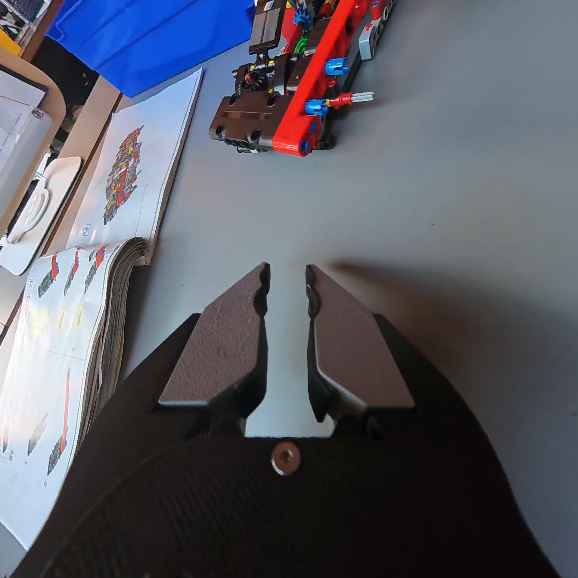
Point (x=477, y=254) and point (x=118, y=348): distance? Use a full sentence. -> The real-world distance between point (x=477, y=254) and point (x=118, y=348) is approximately 27.4 centimetres.
What's the depth of point (x=217, y=227) in this frame? Use a full sentence. -> From where the picture was taken, point (x=217, y=227) is about 21.6 centimetres away.
How far is point (x=396, y=396) from where the picture was taken? Use a full sentence. -> The distance between the camera and point (x=396, y=396) comes out to 6.6 centimetres.
Check whether the distance from the camera to point (x=118, y=348) is below 52 centimetres. Yes or no? -> yes
What's the z-distance of point (x=554, y=547) from the camera? Use a full sentence. -> The distance between the lens and point (x=554, y=547) is 8.7 centimetres.
